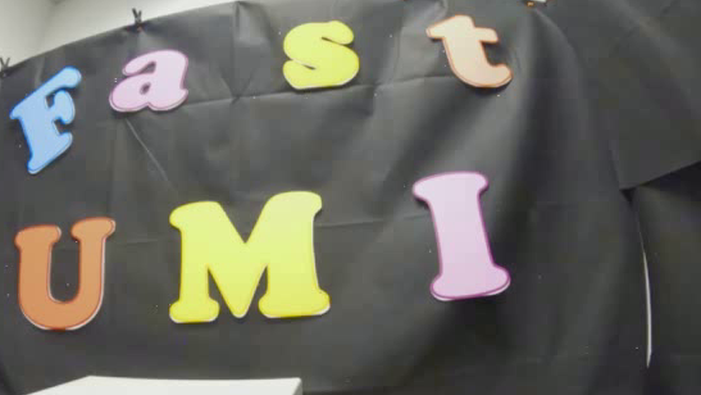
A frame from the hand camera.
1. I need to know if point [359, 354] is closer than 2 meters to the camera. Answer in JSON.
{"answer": true}
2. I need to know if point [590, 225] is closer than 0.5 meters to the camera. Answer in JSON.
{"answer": false}
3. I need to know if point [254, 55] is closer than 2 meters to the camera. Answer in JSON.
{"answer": true}
